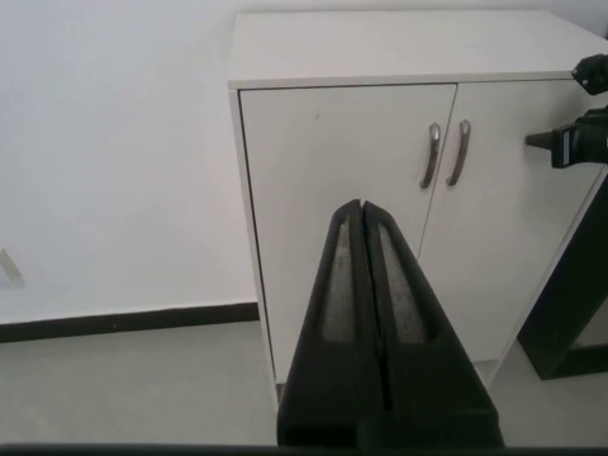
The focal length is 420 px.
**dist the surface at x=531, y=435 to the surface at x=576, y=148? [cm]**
about 75 cm

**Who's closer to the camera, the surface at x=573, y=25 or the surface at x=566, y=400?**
the surface at x=573, y=25

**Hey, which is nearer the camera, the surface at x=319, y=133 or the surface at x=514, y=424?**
the surface at x=319, y=133

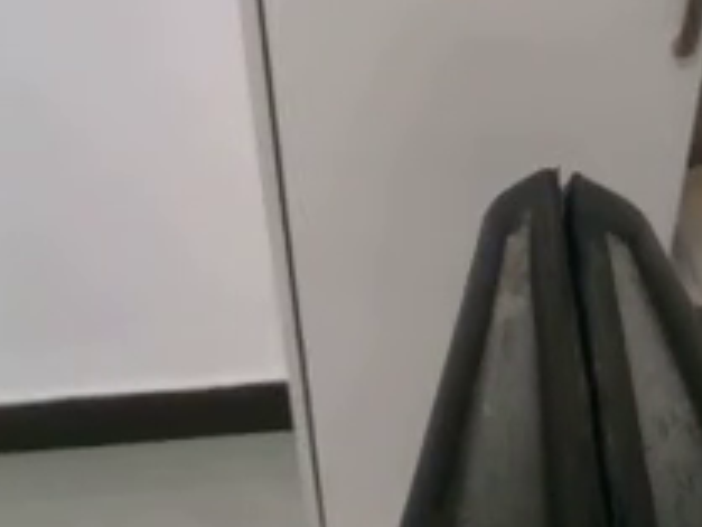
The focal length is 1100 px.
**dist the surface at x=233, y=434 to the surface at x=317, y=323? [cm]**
about 49 cm

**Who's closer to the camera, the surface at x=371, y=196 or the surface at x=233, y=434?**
the surface at x=371, y=196

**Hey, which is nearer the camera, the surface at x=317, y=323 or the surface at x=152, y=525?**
the surface at x=317, y=323

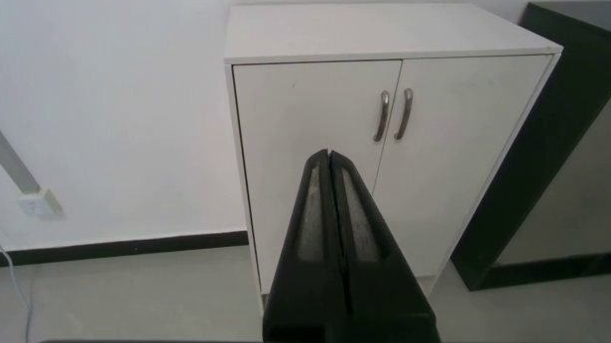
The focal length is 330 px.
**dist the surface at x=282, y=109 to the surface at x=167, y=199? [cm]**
about 60 cm

